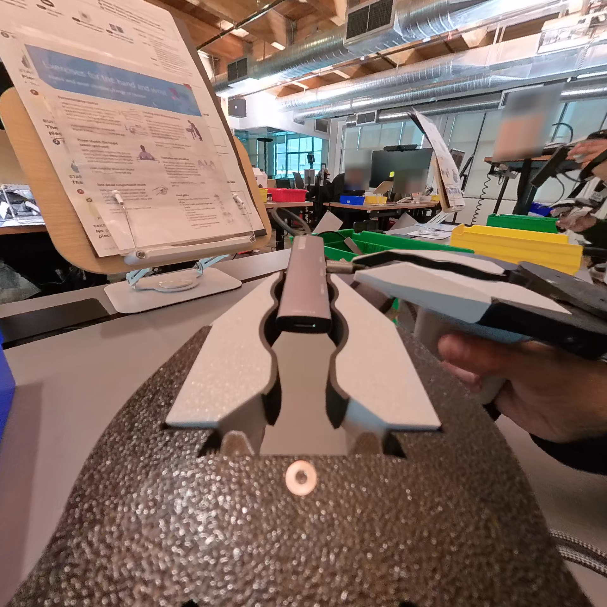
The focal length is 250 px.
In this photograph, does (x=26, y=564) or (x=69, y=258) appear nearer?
(x=26, y=564)

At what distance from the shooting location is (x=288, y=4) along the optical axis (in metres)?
3.907

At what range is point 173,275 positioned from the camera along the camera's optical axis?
556mm

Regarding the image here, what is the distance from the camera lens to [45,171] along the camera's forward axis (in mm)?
302

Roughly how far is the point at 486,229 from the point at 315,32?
542.7cm

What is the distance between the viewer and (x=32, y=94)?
0.995 feet

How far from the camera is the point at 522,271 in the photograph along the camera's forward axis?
6.48 inches

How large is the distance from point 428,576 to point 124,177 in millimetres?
471

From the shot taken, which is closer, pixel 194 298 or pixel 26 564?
pixel 26 564

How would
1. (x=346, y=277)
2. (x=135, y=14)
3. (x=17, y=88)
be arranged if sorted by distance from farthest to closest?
(x=135, y=14) > (x=17, y=88) > (x=346, y=277)

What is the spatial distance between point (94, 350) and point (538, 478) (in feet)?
1.533

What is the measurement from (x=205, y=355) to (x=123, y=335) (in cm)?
34.9

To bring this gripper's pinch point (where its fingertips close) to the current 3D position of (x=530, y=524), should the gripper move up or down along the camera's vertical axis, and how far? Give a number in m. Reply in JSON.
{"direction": "down", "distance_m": 0.055}

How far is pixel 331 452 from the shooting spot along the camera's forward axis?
0.688 feet

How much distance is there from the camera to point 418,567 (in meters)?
0.040

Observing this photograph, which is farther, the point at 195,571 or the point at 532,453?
the point at 532,453

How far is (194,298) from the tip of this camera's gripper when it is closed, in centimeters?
38.0

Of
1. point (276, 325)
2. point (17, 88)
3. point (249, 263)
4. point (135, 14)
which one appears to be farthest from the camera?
point (249, 263)

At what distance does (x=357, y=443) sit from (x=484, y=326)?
4.64 inches

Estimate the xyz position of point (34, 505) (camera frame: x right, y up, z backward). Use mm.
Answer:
(-177, -133, -168)

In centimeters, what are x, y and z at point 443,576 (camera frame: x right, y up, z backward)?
(2.1, -4.2, -3.9)

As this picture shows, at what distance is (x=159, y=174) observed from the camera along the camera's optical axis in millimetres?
392

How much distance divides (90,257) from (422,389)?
396 mm

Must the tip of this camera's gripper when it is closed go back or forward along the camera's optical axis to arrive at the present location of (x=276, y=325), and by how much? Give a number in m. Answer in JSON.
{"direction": "back", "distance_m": 0.052}

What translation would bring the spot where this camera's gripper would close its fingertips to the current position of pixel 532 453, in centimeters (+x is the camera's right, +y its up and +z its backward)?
(19.3, -14.1, -6.2)

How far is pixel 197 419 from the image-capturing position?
6.4cm

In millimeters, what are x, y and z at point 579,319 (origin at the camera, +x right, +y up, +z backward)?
(128, -7, -118)
